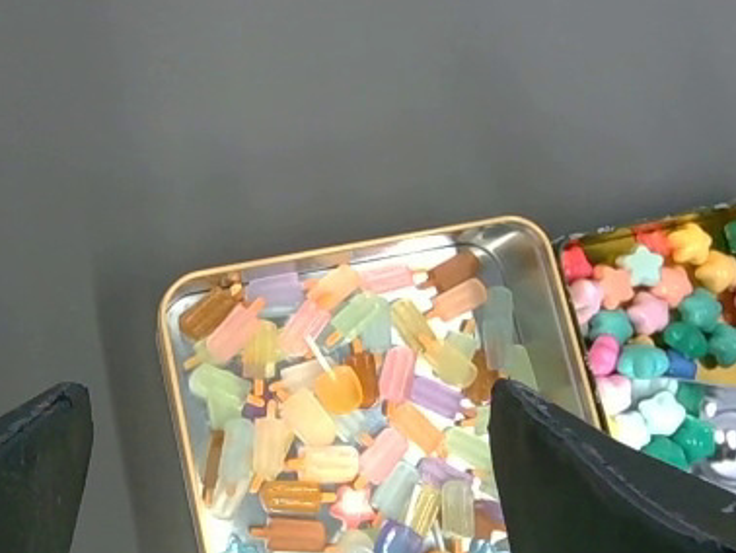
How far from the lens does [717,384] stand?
0.422 m

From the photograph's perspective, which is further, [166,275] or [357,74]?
[357,74]

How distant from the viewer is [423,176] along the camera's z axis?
0.415 m

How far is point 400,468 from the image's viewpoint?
36.9 centimetres

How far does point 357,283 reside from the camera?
382 millimetres

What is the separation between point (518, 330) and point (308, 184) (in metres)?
0.131

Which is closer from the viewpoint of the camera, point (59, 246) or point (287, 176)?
point (59, 246)

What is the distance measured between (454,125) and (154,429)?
22.7 centimetres

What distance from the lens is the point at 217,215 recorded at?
0.379 metres

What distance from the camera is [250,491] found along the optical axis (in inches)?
13.65

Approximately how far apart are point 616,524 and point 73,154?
337mm

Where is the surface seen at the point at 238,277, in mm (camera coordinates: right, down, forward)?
(-60, 1, 345)

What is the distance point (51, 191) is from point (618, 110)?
31.7 centimetres

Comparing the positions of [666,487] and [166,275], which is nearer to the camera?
[666,487]

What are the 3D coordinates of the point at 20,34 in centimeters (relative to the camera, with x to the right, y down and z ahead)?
(-17.6, -12.3, 37.0)

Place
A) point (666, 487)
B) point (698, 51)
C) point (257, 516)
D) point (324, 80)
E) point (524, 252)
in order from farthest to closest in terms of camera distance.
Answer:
point (698, 51), point (324, 80), point (524, 252), point (257, 516), point (666, 487)

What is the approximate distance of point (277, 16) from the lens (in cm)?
41.1

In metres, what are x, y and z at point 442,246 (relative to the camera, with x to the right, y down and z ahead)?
(0.037, -0.015, 0.396)

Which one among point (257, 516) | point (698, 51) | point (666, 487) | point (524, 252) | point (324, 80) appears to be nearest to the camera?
point (666, 487)

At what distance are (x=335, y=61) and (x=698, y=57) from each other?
22.4 centimetres

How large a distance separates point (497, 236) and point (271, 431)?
14.5cm

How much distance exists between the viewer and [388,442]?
0.370 m

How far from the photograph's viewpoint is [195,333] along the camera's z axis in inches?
13.87
